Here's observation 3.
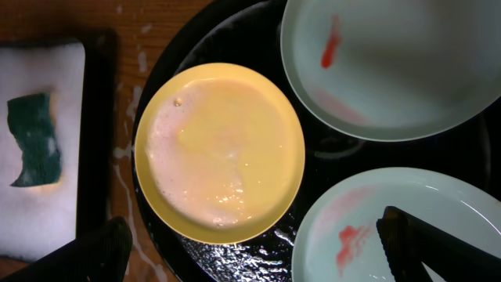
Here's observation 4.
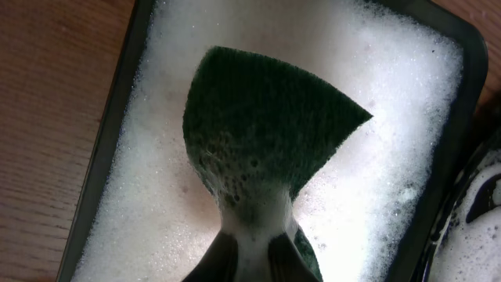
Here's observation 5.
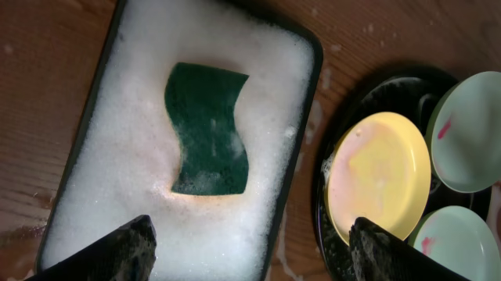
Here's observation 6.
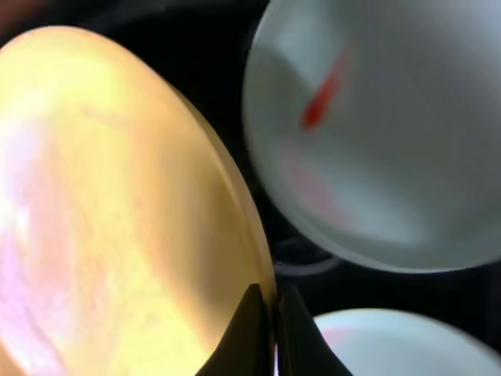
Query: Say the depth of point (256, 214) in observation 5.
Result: Point (256, 214) in observation 5 lies at roughly 24.8cm from the camera.
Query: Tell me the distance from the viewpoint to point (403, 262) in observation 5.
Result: The scene depth at point (403, 262) in observation 5 is 6.5cm.
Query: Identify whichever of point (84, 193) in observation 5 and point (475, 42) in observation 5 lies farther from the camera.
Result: For point (84, 193) in observation 5 versus point (475, 42) in observation 5, the deeper object is point (475, 42) in observation 5.
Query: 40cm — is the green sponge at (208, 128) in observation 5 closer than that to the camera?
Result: yes
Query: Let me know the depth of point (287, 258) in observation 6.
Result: Looking through the camera, point (287, 258) in observation 6 is about 20.2cm away.
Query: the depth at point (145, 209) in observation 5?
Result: The distance from the camera to point (145, 209) in observation 5 is 21.2cm.
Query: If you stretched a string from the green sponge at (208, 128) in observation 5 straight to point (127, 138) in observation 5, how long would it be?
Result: The Euclidean distance from the green sponge at (208, 128) in observation 5 to point (127, 138) in observation 5 measures 6.7cm.
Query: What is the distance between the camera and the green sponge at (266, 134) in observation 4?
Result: The distance from the camera to the green sponge at (266, 134) in observation 4 is 7.5cm.
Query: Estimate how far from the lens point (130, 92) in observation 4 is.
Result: The camera sees point (130, 92) in observation 4 at a depth of 11.7cm.
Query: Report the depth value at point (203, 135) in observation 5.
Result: The camera sees point (203, 135) in observation 5 at a depth of 22.3cm.
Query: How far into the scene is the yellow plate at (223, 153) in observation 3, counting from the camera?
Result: The yellow plate at (223, 153) in observation 3 sits 27.3cm from the camera.
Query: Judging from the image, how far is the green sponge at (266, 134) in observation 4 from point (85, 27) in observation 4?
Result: Measured point to point, the green sponge at (266, 134) in observation 4 and point (85, 27) in observation 4 are 12.2cm apart.
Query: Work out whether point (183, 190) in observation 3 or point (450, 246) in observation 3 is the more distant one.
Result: Measured from the camera, the farther of point (183, 190) in observation 3 and point (450, 246) in observation 3 is point (183, 190) in observation 3.
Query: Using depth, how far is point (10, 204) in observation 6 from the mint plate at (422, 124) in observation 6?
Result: The mint plate at (422, 124) in observation 6 lies at a distance from point (10, 204) in observation 6 of about 21.1cm.
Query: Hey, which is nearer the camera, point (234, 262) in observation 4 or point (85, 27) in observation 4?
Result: Looking at point (234, 262) in observation 4 and point (85, 27) in observation 4, what sits nearer the lens is point (234, 262) in observation 4.
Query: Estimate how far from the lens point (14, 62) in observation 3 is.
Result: The camera is separated from point (14, 62) in observation 3 by 33.3cm.
